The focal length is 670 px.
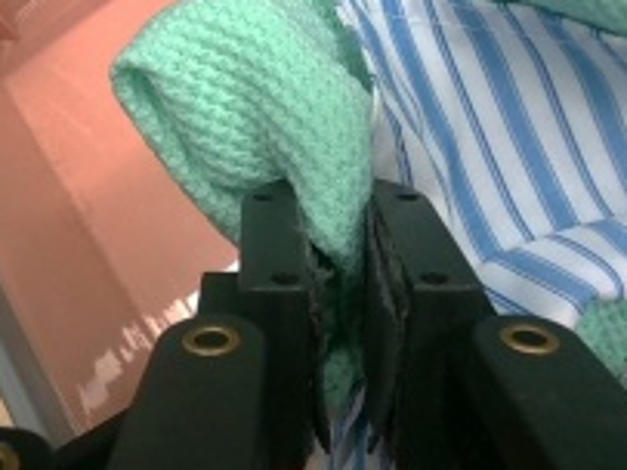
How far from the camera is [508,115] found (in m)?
0.120

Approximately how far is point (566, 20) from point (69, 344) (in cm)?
12.0

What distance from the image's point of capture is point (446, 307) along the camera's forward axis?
7.9 cm

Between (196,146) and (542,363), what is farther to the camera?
(196,146)

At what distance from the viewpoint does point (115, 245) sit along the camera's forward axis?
0.703 ft

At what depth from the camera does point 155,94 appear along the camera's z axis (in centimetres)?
10.6

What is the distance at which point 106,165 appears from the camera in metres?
0.225

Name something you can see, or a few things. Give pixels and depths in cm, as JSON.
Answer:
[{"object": "green waffle cloth", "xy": [245, 94], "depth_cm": 10.0}]

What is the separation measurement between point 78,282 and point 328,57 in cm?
10.6

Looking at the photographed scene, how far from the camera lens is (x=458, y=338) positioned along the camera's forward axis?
7.8cm

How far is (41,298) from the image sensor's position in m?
0.146

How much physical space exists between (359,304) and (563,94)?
5.4cm

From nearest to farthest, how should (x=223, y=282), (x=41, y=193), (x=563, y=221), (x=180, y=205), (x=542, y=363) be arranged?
(x=542, y=363)
(x=223, y=282)
(x=563, y=221)
(x=41, y=193)
(x=180, y=205)

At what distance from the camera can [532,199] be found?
0.114 m

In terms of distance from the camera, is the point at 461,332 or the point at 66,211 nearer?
the point at 461,332

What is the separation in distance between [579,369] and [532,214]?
0.049 m

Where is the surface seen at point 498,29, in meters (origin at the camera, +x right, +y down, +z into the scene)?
(0.034, -0.038, 0.126)

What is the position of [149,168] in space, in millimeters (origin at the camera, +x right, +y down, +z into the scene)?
(-55, -22, 223)
